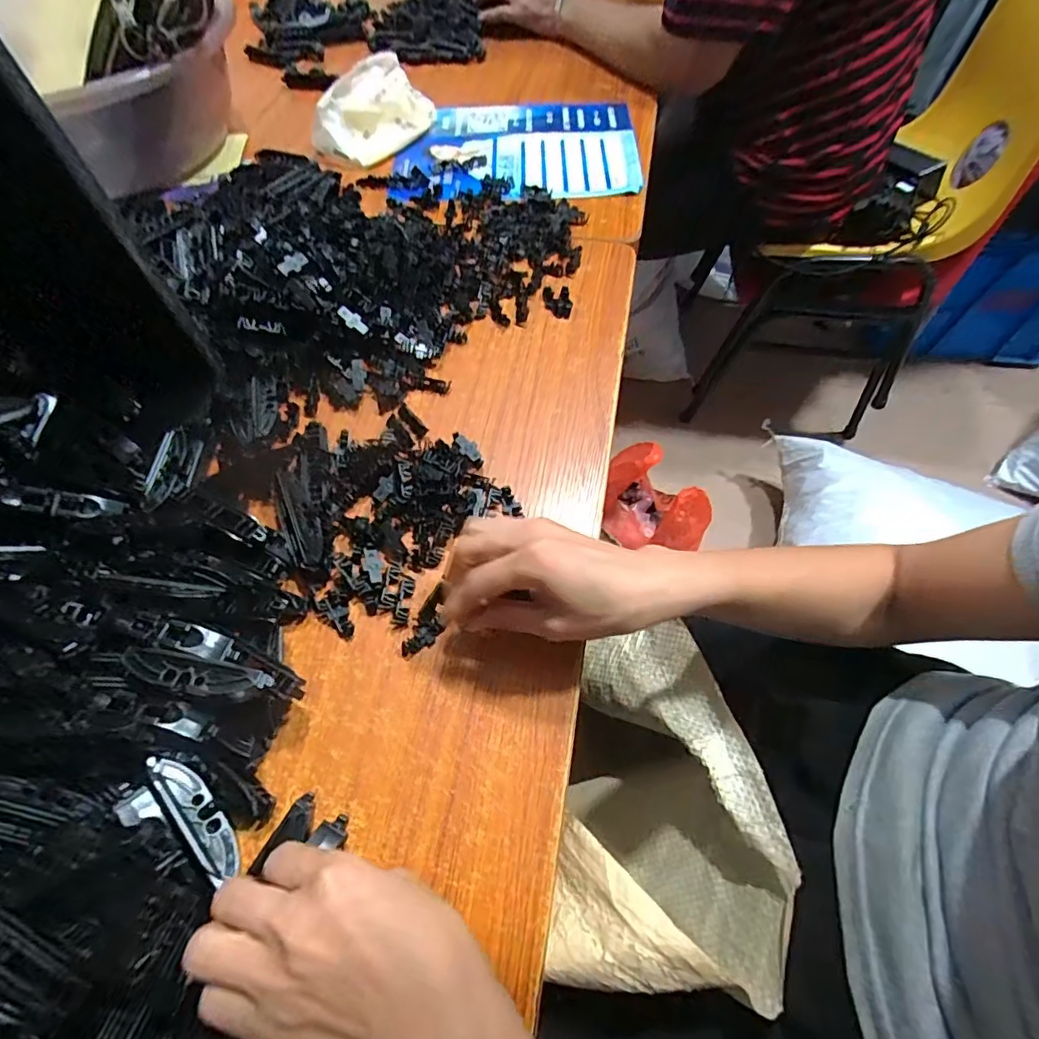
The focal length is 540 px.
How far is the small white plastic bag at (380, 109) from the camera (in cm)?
61.2
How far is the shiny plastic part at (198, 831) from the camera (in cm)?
27.8
